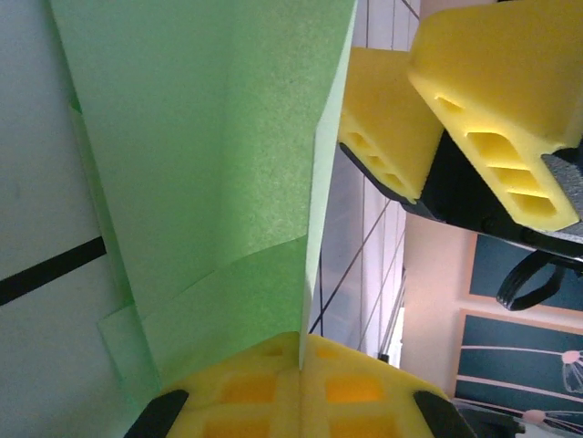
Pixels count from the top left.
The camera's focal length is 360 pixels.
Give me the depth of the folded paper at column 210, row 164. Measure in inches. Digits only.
3.5
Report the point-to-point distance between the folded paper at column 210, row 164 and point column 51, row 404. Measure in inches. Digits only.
2.3
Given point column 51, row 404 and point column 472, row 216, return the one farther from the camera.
point column 472, row 216
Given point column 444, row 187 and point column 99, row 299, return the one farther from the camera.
point column 444, row 187
